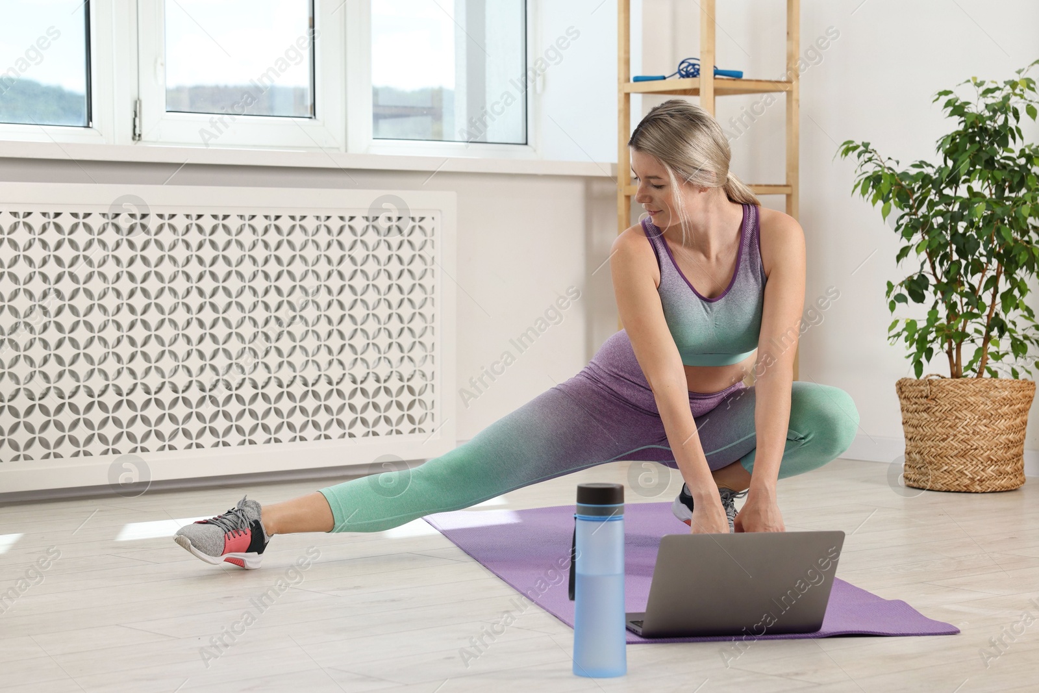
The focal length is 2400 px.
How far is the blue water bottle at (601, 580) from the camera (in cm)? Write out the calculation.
Endpoints: (596, 482), (598, 677)
Real size ≈ 30.6 cm
Size in the image = √((598 - 596)² + (677 - 482)²) = 195 px
Depth = focal length · real size / size in the image = 2400 · 30.6 / 195 = 376.6 cm
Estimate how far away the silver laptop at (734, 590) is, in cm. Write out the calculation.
Endpoints: (626, 613), (826, 608)
Real size ≈ 33.0 cm
Size in the image = √((826 - 626)² + (613 - 608)²) = 200 px
Depth = focal length · real size / size in the image = 2400 · 33.0 / 200 = 396.0 cm
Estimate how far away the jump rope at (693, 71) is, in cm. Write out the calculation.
Endpoints: (633, 76), (743, 73)
Real size ≈ 27.2 cm
Size in the image = √((743 - 633)² + (76 - 73)²) = 110 px
Depth = focal length · real size / size in the image = 2400 · 27.2 / 110 = 593.5 cm
